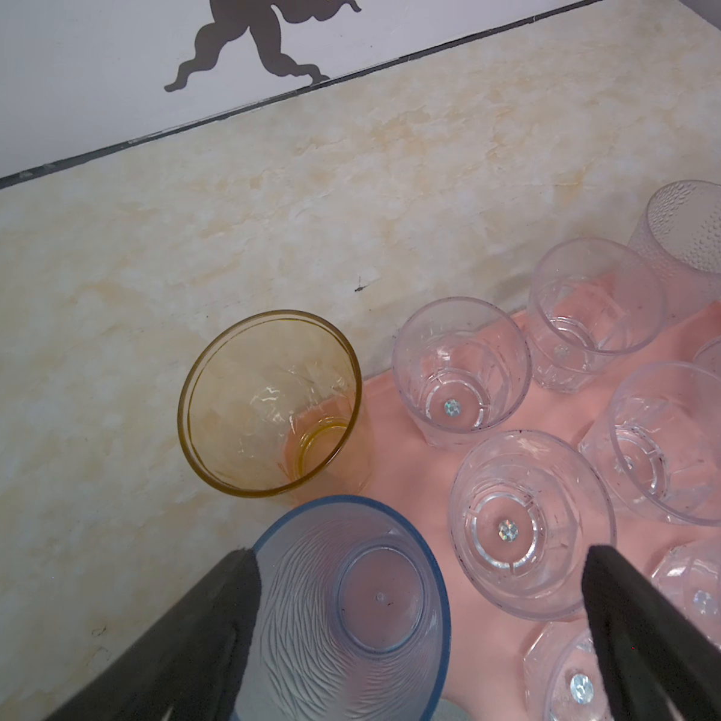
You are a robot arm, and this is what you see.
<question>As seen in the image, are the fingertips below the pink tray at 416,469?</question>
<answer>yes</answer>
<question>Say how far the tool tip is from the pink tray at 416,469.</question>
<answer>21 centimetres</answer>
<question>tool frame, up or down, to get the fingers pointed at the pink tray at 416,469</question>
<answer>down</answer>
